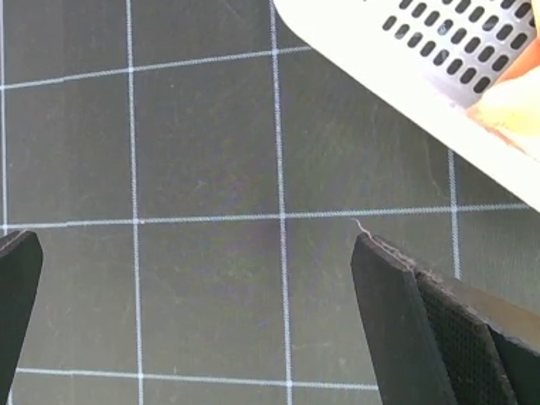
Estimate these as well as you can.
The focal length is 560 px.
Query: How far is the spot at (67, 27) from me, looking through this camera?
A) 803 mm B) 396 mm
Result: B)
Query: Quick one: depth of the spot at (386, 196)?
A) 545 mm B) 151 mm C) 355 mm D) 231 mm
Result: C)
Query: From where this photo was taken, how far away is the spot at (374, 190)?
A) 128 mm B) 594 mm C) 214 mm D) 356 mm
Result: D)
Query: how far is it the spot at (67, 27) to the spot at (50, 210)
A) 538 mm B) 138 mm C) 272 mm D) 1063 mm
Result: B)
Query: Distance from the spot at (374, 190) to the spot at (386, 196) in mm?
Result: 8 mm
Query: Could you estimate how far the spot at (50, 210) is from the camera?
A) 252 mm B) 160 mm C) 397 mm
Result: C)
